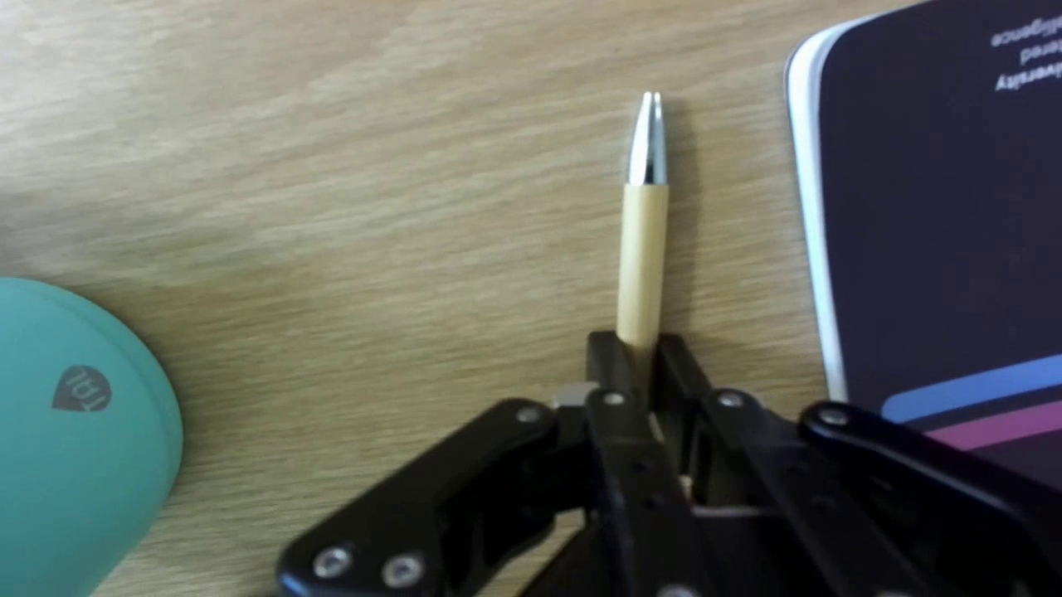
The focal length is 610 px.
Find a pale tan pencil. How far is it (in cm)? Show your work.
Location: (642, 257)
Edges: (620, 239), (665, 242)
Span in the image = √((665 - 620)² + (242 - 239)²) = 45 px
Real span ≈ 1.1 cm
Distance from the camera = focal length × real span / span in the image = 610 × 1.1 / 45 = 14.9 cm
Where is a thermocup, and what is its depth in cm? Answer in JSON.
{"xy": [74, 464], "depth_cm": 13.6}
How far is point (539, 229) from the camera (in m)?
0.160
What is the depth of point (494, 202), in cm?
15.8
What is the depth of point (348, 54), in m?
0.148
